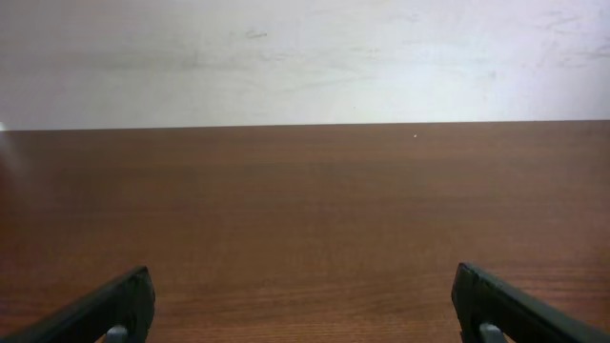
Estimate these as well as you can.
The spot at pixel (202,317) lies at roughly 11 in from the camera.
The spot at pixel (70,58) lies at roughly 21 in from the camera.
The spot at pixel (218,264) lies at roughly 13 in from the camera.
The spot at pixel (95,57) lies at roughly 21 in from the camera.
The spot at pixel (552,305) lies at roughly 11 in from the camera.
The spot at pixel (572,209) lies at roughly 16 in from the camera.
